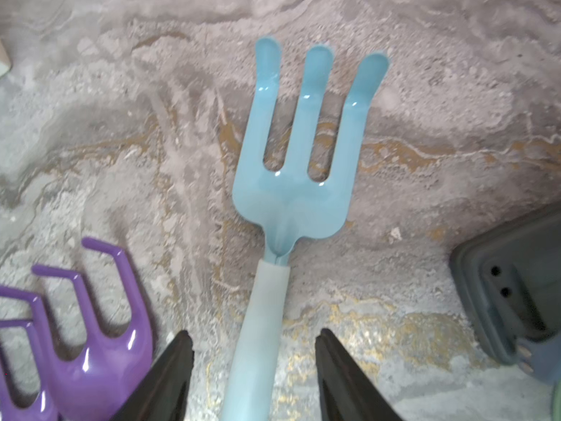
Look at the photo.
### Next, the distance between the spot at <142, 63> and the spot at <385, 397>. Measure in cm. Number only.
24.1

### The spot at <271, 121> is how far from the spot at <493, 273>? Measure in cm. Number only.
13.9

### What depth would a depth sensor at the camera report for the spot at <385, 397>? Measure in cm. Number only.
14.2

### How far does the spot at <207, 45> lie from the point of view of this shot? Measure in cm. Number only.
15.2

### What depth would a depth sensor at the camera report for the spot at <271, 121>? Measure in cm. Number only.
14.9

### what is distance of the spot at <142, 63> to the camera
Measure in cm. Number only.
15.1

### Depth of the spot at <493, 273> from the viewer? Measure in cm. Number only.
13.3

